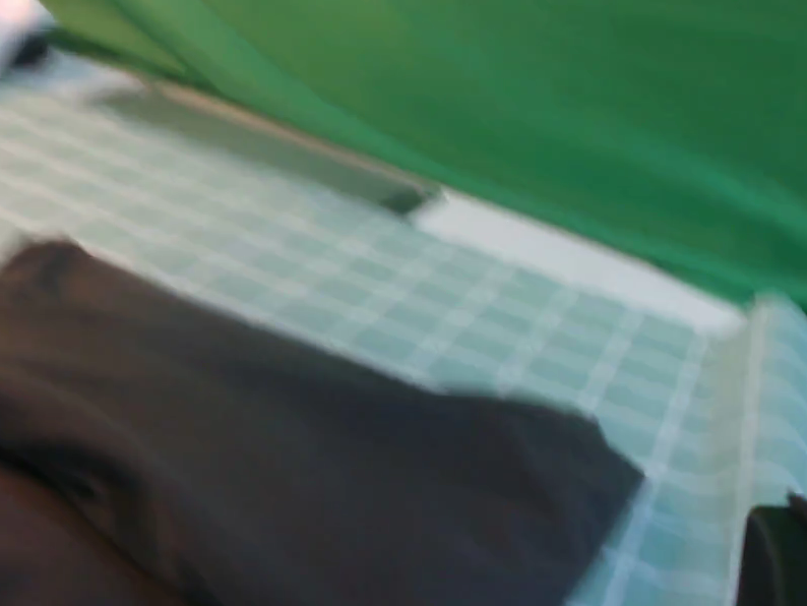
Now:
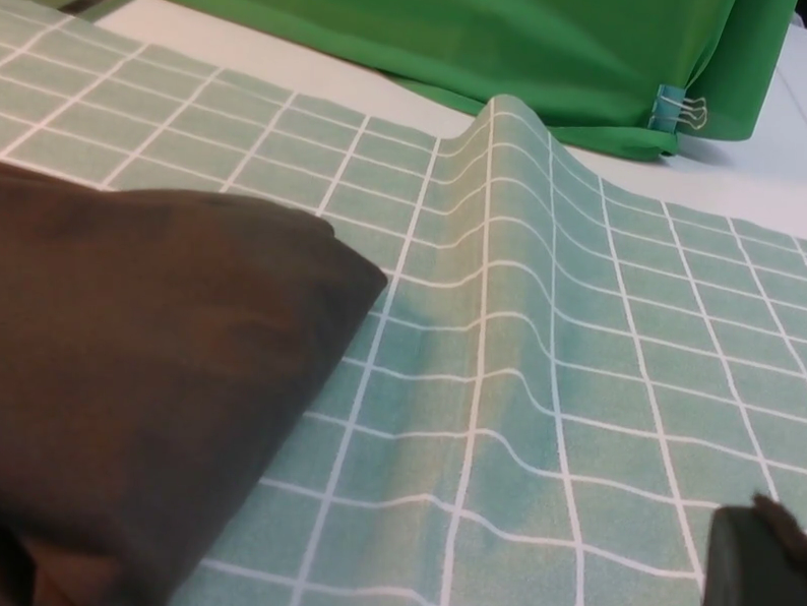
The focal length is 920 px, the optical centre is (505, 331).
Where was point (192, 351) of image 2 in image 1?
[478, 541]
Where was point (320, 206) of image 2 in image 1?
[594, 399]
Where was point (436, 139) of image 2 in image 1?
[704, 336]
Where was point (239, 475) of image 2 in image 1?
out of view
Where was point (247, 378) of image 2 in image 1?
[522, 570]
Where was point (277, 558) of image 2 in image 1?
out of view
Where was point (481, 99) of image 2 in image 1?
[746, 288]
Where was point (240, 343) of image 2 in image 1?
[517, 535]
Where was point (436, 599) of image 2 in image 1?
out of view
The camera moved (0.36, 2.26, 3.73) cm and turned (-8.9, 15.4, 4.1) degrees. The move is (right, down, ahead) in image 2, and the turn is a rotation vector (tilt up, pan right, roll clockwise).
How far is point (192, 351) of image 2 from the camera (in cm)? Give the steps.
Same point in image 1: (478, 541)
Lens distortion: small
Corrected for the turn = (478, 541) rotated by (8.9, -15.4, -4.1) degrees = (236, 410)
Parallax in y = 410 - 351 = 59 px
Pixels from centre = 410 - 331 = 79 px
Depth = (focal length × move down - pixels from centre × move ahead) / parallax = (920 × 2.26 - 79 × 3.73) / 59 = (2079.2 - 294.67) / 59 = 1784.53 / 59 = 30.2 cm
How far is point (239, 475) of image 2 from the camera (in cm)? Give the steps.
Same point in image 1: out of view, so can't triangulate
Estimated depth ≈ 29.2 cm
